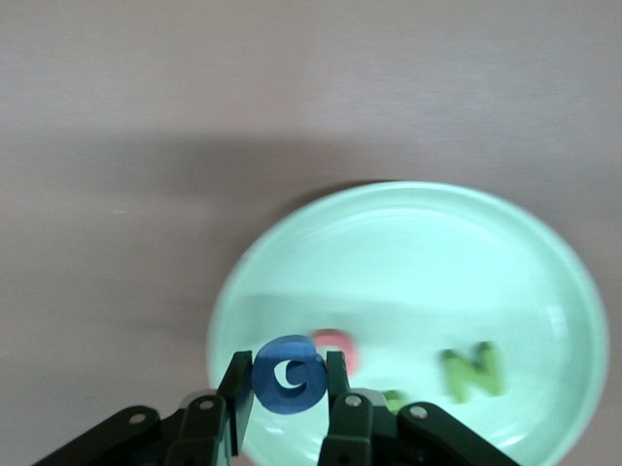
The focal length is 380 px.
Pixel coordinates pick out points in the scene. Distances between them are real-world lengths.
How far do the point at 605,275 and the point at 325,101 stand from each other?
0.18m

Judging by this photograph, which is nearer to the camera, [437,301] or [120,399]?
[437,301]

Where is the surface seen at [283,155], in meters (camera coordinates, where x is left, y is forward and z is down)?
(0.016, 0.197, -0.041)

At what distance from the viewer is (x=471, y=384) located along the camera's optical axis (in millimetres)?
214

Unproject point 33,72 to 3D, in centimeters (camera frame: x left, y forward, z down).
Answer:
(14.7, 19.6, -8.6)

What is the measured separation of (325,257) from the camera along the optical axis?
20.4 centimetres

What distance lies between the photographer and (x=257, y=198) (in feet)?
0.67

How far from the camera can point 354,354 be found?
21.6 centimetres

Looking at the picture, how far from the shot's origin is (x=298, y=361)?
0.15 m

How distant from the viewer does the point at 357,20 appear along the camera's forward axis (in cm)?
18.0

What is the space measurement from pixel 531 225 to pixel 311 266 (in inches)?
4.27

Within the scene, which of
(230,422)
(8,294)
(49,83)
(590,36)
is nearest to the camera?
(230,422)

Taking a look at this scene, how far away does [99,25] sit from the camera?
189mm

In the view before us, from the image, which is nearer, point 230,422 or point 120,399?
point 230,422

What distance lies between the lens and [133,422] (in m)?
0.10

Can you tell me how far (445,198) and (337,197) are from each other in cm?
5.1

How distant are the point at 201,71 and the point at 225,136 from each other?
34 millimetres

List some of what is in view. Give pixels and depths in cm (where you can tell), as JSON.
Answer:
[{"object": "blue letter", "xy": [290, 376], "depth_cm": 14.5}, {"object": "pinkish red letter", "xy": [335, 345]}, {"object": "mint green plate", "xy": [437, 251], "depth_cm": 19.9}]
